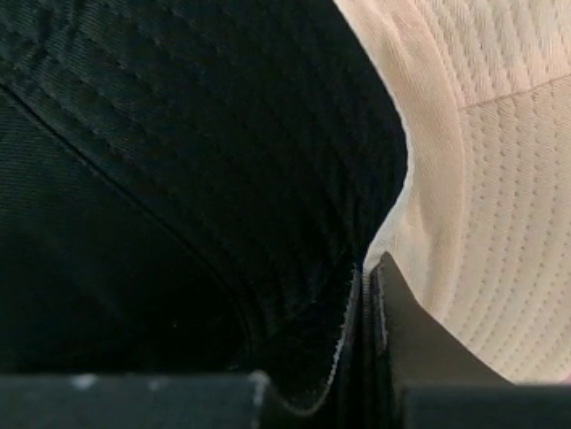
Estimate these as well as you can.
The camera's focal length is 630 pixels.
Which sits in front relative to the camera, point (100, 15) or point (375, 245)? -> Of point (100, 15) and point (375, 245), the camera is closer to point (100, 15).
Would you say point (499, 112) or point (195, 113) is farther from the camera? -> Of point (499, 112) and point (195, 113), the one farther from the camera is point (499, 112).
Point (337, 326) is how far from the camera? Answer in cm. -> From the lens, point (337, 326) is about 9.9 cm away.
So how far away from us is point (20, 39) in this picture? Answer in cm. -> Measured from the camera, point (20, 39) is 12.6 cm away.
